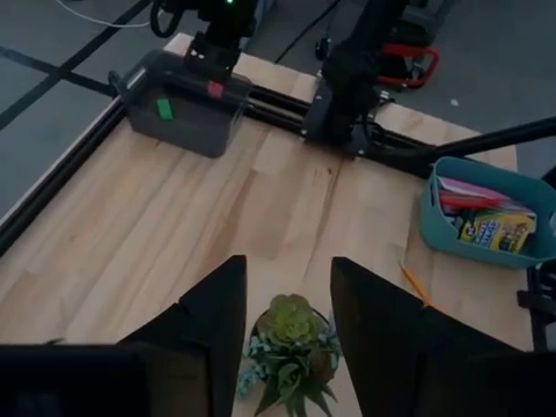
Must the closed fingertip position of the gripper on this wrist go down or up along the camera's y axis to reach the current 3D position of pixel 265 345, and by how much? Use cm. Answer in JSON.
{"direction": "down", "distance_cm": 13.1}

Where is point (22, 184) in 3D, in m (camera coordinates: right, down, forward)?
(-1.038, -0.097, 1.465)

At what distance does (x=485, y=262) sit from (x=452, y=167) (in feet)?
0.53

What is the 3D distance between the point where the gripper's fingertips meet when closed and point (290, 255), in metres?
0.45

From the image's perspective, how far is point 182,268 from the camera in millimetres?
516

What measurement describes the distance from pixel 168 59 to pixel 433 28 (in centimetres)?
193.2

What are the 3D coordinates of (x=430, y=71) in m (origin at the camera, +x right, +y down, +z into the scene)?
(0.904, -0.817, 2.274)

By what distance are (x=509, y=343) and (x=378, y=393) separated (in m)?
0.58

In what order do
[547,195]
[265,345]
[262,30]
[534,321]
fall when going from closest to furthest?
[265,345], [534,321], [547,195], [262,30]

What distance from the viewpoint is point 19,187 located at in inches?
57.27

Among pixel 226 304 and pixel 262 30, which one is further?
pixel 262 30

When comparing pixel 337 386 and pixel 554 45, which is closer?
pixel 337 386

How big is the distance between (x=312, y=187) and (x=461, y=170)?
0.24 m

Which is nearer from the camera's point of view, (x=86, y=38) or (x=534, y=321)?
(x=534, y=321)

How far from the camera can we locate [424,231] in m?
0.61

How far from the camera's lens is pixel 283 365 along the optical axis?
0.38 meters

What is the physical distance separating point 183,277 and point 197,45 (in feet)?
0.97

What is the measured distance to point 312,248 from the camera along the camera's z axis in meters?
0.57

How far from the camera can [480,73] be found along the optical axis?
2.56 metres

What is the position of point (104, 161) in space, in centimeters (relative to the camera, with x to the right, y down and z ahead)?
(-28.2, -7.6, 59.6)

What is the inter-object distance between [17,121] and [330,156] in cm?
164.4

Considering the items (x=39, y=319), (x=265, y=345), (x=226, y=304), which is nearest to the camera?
(x=226, y=304)

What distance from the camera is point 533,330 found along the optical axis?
559 millimetres

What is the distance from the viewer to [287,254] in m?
0.56

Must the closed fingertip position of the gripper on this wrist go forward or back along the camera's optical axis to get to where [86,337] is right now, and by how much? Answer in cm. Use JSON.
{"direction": "forward", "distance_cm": 33.2}

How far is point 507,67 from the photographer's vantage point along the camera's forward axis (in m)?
2.67

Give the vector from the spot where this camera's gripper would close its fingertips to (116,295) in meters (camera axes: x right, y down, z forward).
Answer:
(-0.216, 0.094, 0.368)
